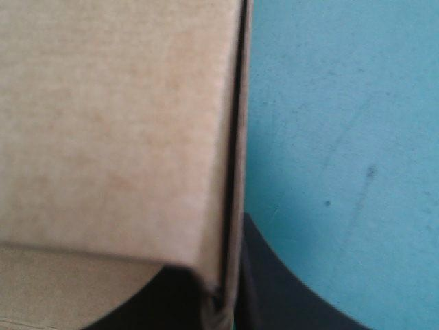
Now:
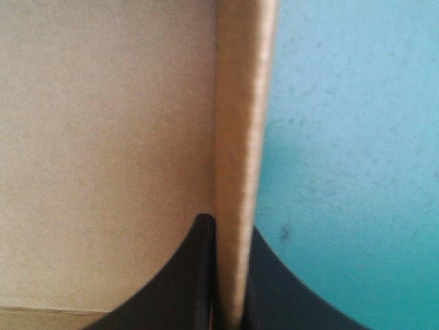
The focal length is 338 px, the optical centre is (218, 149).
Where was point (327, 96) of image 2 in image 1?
[419, 83]
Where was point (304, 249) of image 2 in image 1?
[388, 190]
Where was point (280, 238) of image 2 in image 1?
[371, 177]
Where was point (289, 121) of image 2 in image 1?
[390, 95]
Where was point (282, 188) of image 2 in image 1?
[378, 140]
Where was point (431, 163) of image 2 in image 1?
out of view
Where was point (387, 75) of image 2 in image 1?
out of view
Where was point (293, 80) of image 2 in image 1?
[396, 70]
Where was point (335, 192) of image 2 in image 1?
[417, 150]
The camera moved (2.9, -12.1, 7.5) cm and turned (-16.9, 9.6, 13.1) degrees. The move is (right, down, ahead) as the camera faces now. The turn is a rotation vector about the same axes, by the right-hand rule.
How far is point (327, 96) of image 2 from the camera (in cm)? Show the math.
Match in image 1: (419, 83)
Lens distortion: small
Corrected for the turn = (419, 83) rotated by (16.9, -9.6, -13.1) degrees = (336, -61)
Parallax in y = -61 - 96 = -157 px
Pixels from centre = -61 - 149 = -210 px
Depth = (focal length * move down - pixels from centre * move ahead) / parallax = (338 * (-12.1) - (-210) * 7.5) / (-157) = (-4089.8 - (-1575)) / (-157) = -2514.8 / (-157) = 16.0 cm
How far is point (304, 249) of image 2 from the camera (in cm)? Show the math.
Match in image 1: (388, 190)
Lens distortion: small
Corrected for the turn = (388, 190) rotated by (16.9, -9.6, -13.1) degrees = (318, 59)
Parallax in y = 59 - 249 = -190 px
Pixels from centre = 59 - 149 = -90 px
Depth = (focal length * move down - pixels from centre * move ahead) / parallax = (338 * (-12.1) - (-90) * 7.5) / (-190) = (-4089.8 - (-675)) / (-190) = -3414.8 / (-190) = 18.0 cm
